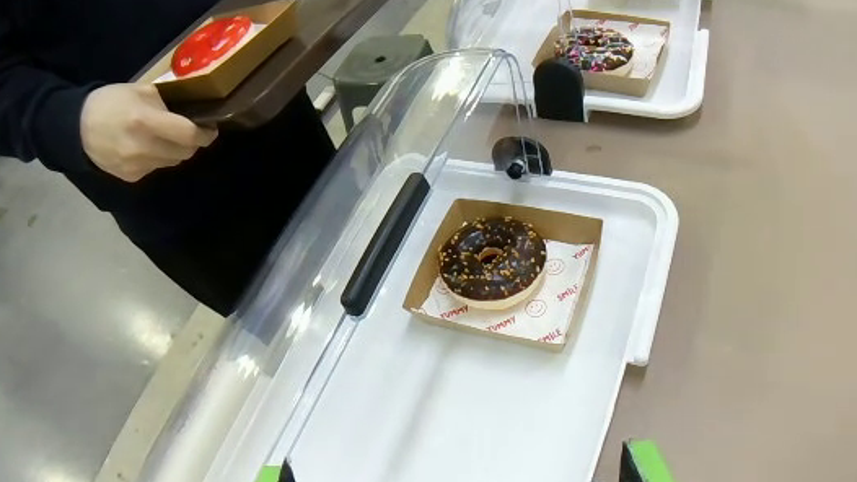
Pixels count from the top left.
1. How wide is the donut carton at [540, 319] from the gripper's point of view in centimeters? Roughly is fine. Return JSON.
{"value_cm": 15}
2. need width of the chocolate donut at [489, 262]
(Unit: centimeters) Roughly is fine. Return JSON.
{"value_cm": 9}
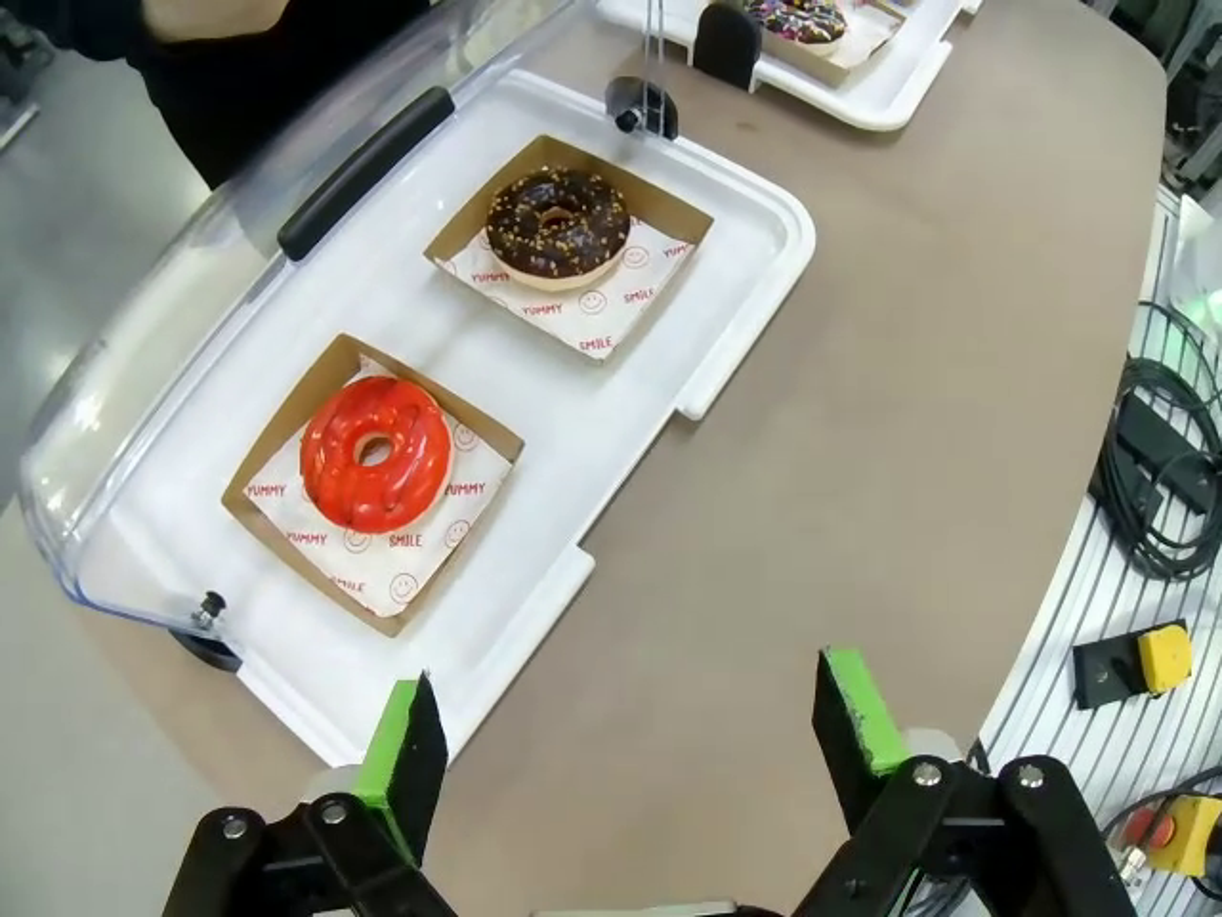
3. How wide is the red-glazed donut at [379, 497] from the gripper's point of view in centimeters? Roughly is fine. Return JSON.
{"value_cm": 9}
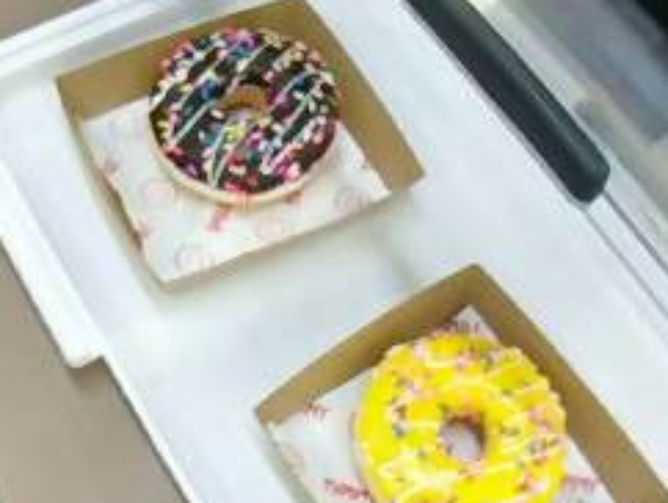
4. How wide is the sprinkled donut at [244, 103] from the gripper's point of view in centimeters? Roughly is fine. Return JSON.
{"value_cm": 9}
